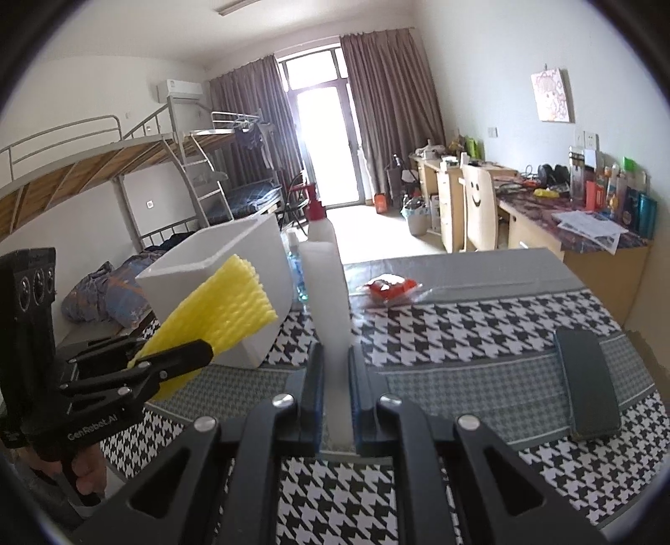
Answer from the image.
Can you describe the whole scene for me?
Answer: A dorm-style room is seen over a table covered with a black-and-white houndstooth cloth, with black gripper parts in the foreground. On the table are a white bin-like container, a red-topped bottle, a small red packet and a dark phone, and a yellow bubbly-textured piece is held near a gripper on the left. Behind it are metal-framed raised beds, cluttered desks and a bright glass door between dark curtains.
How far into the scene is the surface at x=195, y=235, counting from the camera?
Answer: 40.1 cm.
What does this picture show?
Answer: It shows black grippers over a patterned tabletop holding several objects, in a bright room with raised beds and desks.
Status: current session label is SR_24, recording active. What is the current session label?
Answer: SR_24
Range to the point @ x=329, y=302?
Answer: It's roughly 12.4 cm from the lens.
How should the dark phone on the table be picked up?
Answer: Grip it gently by its two long edges and avoid pressing on its flat face.
